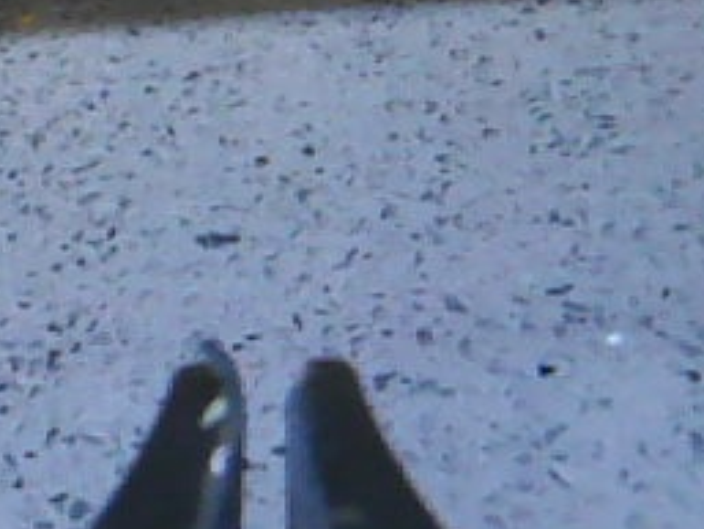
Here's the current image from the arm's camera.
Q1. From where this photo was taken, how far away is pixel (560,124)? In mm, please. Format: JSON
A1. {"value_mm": 205}

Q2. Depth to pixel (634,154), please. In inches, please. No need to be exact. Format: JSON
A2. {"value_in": 8}

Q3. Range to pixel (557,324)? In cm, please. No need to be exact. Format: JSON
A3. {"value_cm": 18}

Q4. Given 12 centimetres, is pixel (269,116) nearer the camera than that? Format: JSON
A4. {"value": false}

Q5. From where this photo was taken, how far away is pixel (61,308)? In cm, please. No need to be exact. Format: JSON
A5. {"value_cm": 18}

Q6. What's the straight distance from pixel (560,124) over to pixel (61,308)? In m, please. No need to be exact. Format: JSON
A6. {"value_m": 0.08}

